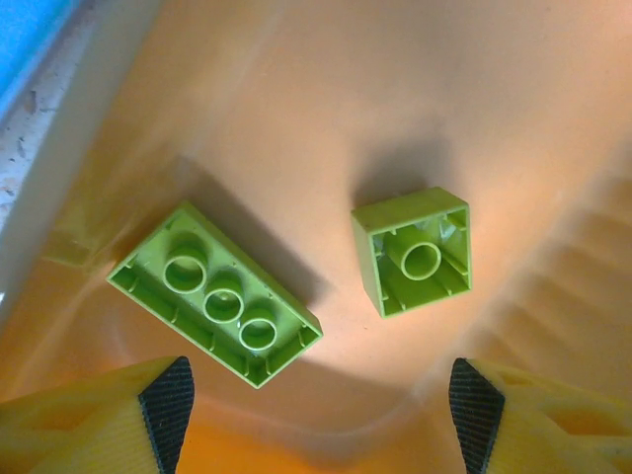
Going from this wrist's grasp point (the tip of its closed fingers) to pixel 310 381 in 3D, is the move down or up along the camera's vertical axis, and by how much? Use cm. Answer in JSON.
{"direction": "down", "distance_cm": 2.6}

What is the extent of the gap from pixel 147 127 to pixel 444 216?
0.310ft

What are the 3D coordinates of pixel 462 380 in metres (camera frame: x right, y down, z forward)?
(0.033, 0.032, 0.086)

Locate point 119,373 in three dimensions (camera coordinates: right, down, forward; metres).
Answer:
(-0.041, 0.028, 0.079)

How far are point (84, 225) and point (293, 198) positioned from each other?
66mm

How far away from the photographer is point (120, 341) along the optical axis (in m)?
0.14

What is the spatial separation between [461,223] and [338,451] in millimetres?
121

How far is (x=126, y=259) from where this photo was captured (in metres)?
0.11

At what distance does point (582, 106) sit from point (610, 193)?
0.117 feet

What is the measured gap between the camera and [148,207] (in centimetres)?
12.0

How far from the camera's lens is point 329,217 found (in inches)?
5.23

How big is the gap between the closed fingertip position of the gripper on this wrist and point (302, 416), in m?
0.09

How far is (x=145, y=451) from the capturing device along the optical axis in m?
0.07

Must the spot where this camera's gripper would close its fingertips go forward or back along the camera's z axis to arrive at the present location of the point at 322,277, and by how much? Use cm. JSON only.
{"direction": "forward", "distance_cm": 4.8}

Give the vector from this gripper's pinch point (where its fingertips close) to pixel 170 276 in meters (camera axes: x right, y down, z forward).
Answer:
(-0.045, -0.022, 0.021)

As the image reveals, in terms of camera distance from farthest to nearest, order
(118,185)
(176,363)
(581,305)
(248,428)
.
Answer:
1. (248,428)
2. (581,305)
3. (118,185)
4. (176,363)

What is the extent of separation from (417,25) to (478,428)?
108 millimetres

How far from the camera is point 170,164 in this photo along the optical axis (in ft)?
0.38

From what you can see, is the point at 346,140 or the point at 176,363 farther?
the point at 346,140

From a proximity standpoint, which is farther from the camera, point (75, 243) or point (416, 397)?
point (416, 397)

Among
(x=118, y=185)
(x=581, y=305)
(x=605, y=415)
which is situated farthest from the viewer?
(x=581, y=305)

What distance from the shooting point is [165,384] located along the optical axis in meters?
0.08

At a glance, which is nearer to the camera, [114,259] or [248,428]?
[114,259]

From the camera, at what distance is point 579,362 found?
130mm

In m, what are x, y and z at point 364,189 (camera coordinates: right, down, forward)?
(0.017, -0.016, 0.131)

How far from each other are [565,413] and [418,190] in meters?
0.08

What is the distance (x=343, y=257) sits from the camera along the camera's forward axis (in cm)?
13.9
